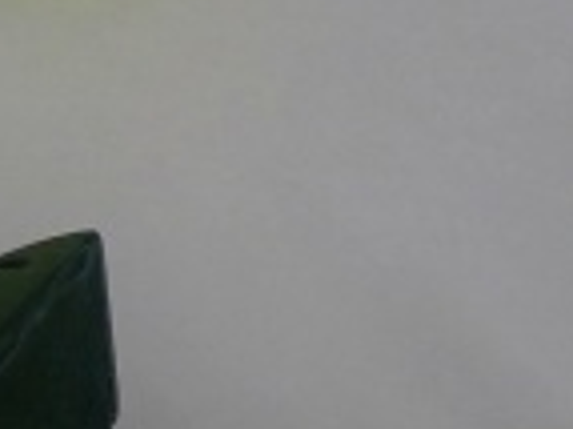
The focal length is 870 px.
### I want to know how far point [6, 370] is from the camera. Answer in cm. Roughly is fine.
7 centimeters

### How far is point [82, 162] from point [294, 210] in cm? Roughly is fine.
5 centimeters

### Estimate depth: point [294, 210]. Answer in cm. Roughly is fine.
20 centimeters

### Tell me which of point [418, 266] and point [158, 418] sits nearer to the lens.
Point [158, 418]

